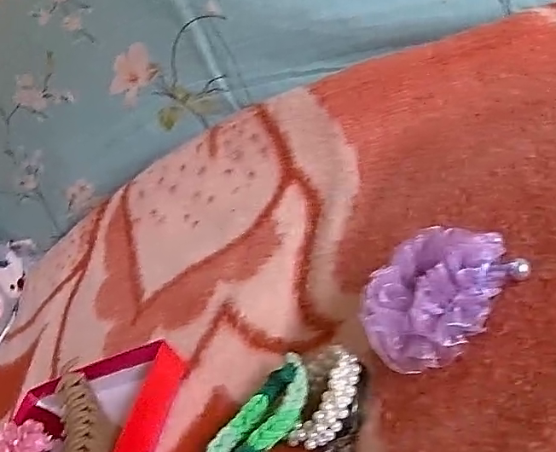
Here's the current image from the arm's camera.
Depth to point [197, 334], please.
39.1 cm.

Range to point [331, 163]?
43.8 cm.

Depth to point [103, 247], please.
58.2 cm.

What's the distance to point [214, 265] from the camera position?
43.9 cm.

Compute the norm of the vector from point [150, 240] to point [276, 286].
20.4 cm.

